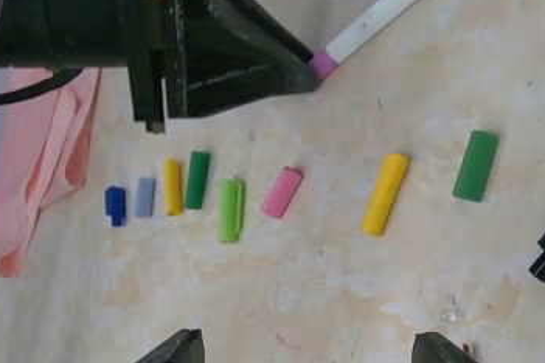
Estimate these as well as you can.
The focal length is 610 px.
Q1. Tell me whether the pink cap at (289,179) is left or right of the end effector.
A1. Left.

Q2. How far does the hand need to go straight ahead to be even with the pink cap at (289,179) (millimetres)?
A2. 182 mm.

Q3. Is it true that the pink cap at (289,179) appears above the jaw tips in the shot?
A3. Yes.

